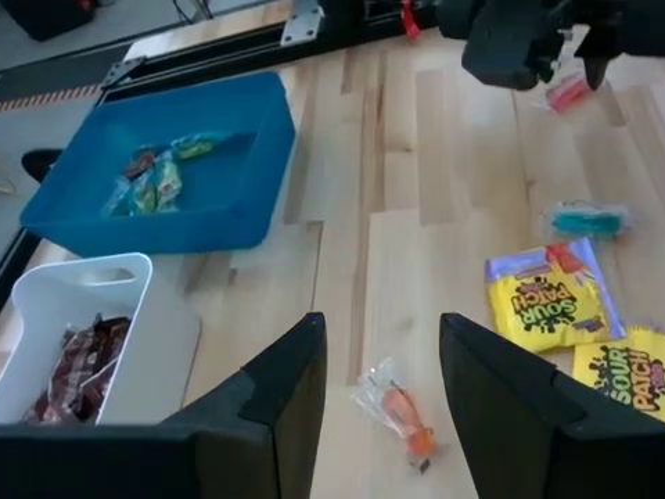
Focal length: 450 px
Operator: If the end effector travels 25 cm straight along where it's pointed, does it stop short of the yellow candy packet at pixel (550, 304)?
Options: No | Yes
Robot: No
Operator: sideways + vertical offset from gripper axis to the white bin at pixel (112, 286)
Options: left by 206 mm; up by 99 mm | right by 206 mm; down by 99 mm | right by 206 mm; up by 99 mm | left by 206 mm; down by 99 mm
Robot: left by 206 mm; down by 99 mm
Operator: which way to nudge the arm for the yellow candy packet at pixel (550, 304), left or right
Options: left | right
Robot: right
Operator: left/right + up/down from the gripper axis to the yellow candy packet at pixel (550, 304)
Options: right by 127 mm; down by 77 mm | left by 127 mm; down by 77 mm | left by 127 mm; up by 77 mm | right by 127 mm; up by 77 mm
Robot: right by 127 mm; down by 77 mm
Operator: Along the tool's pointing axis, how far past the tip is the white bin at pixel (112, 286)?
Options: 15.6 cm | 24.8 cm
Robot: 24.8 cm
